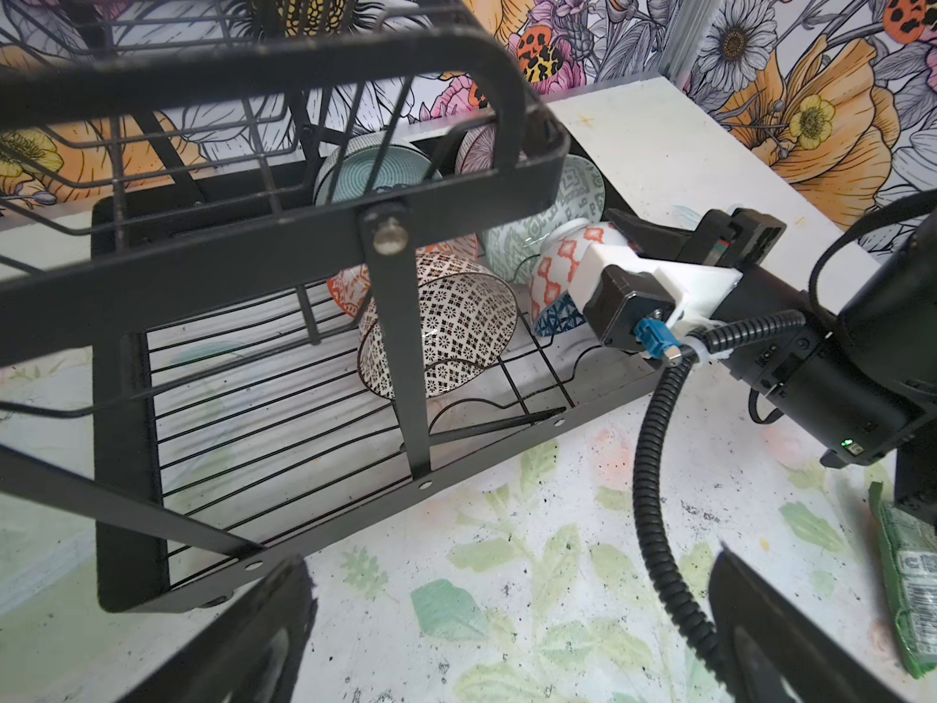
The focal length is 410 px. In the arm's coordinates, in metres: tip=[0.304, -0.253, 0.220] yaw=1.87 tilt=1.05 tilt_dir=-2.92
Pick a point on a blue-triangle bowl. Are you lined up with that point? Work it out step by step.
Blue-triangle bowl: at (553, 281)
Spot straight below the gripper: (468, 615)
Error right in the picture ~ 0.043 m
Error up in the picture ~ 0.173 m
Picture right, in the arm's axes = (cos(yaw), sin(yaw)) = (cos(1.87), sin(1.87)) = (-0.295, 0.956)
Picture up, in the arm's axes = (-sin(yaw), cos(yaw)) = (-0.956, -0.295)
Move = error right * picture right + error up * picture up = 0.043 * (-0.295, 0.956) + 0.173 * (-0.956, -0.295) = (-0.178, -0.010) m
New position = tip + move = (0.304, -0.253) + (-0.178, -0.010) = (0.126, -0.263) m
Distance to move = sqrt((-0.178)**2 + (-0.010)**2) = 0.178 m
Lined up (within 0.02 m)? 0.178 >= 0.02, so no
